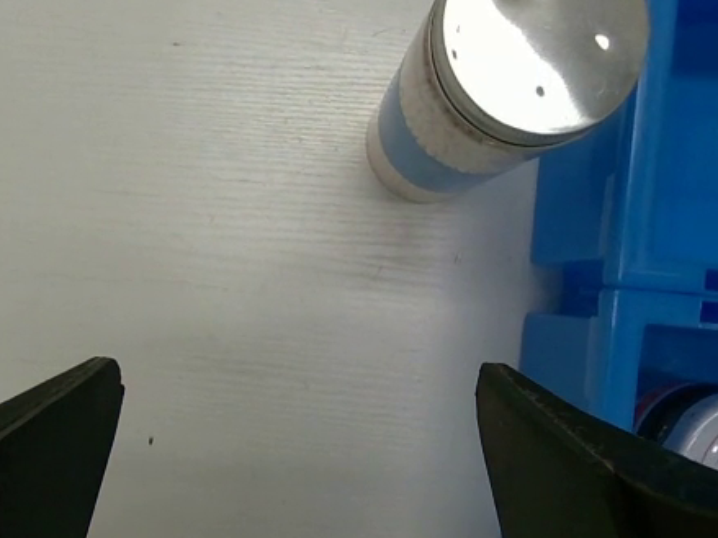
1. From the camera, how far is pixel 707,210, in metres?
0.337
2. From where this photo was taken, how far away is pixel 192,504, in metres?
0.307
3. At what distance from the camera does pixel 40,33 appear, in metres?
0.305
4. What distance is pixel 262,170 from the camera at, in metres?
0.315
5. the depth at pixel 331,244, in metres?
0.318
